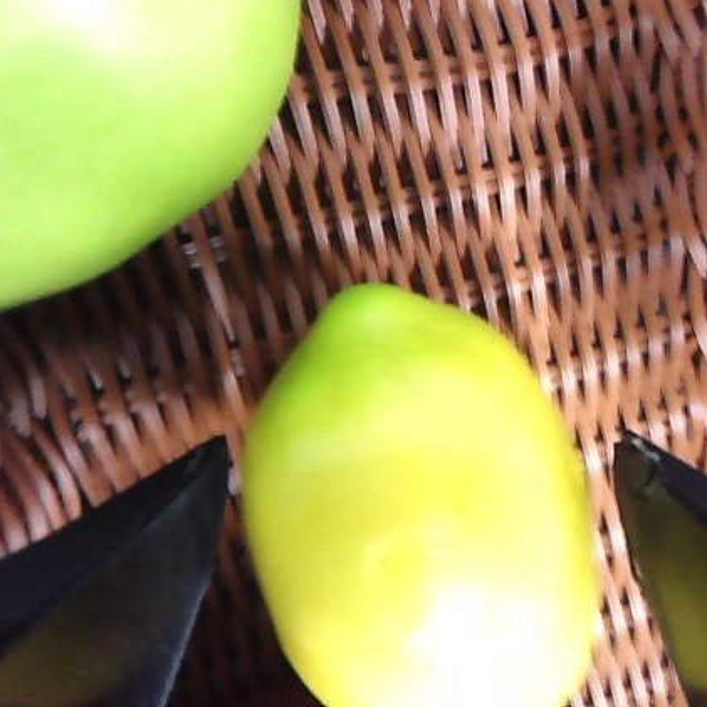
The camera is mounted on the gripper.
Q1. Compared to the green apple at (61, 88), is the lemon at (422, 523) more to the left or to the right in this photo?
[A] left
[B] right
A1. B

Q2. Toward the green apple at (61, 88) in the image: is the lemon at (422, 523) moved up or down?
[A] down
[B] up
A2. B

